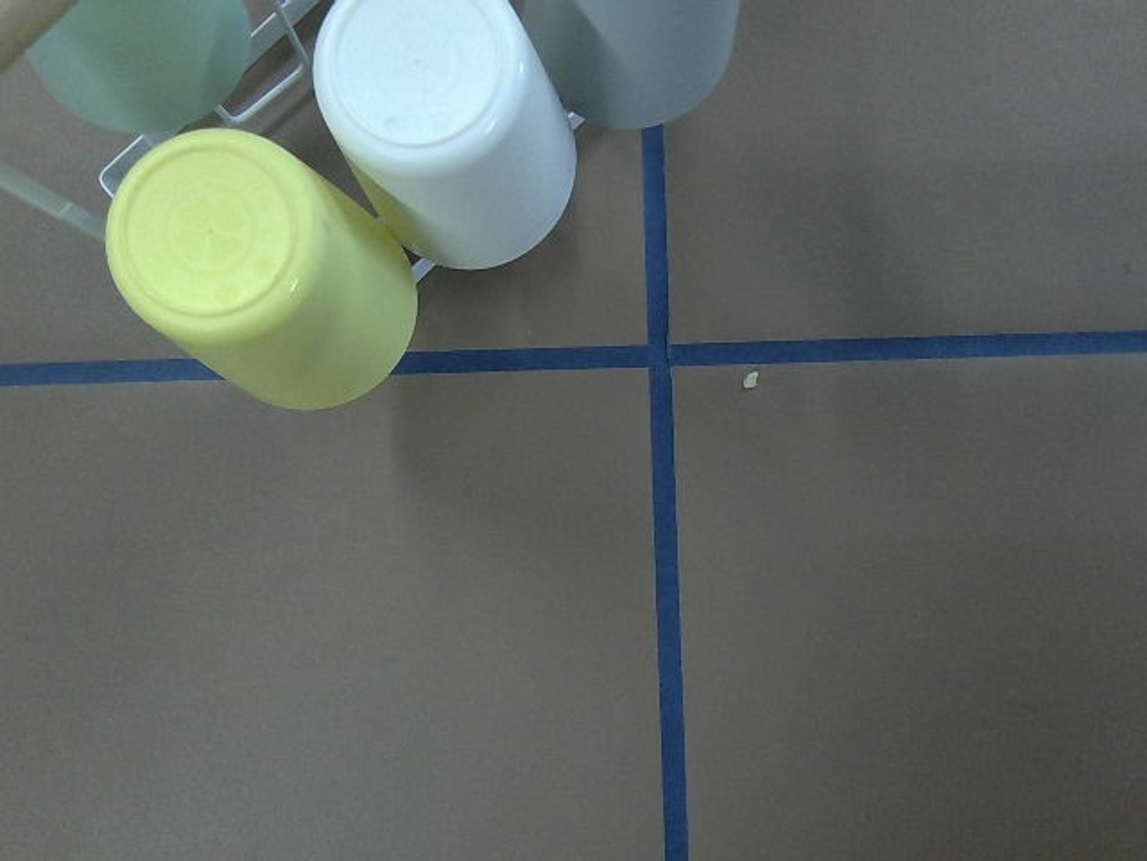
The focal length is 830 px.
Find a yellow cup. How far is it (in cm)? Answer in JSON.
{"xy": [241, 255], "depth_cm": 21.0}
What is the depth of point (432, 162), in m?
0.22
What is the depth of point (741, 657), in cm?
35.2
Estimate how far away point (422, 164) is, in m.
0.22
